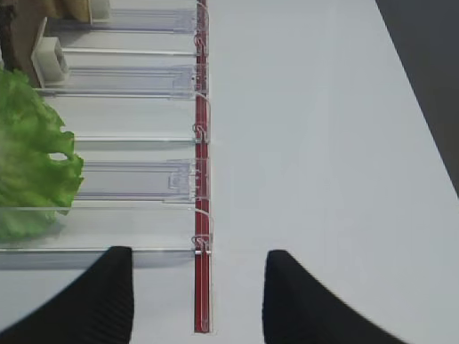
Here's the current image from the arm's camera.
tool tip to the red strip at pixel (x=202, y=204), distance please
8.4 in

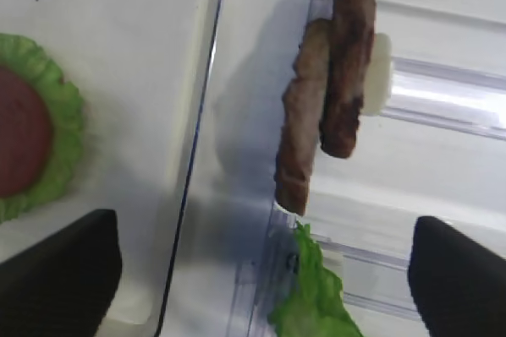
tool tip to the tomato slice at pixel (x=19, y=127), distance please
7.5 in

